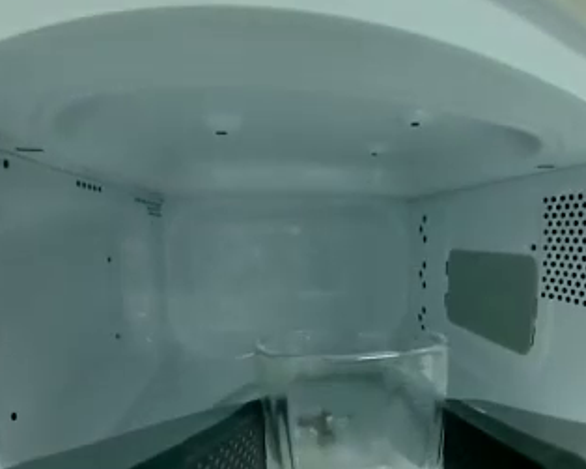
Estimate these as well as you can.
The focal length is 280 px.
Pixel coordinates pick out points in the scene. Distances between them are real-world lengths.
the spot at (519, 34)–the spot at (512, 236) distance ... 154 mm
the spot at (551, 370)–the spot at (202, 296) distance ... 319 mm
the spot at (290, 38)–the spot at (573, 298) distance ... 187 mm
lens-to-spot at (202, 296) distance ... 304 mm
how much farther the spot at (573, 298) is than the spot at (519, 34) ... 52 mm
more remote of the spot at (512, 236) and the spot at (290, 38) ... the spot at (512, 236)
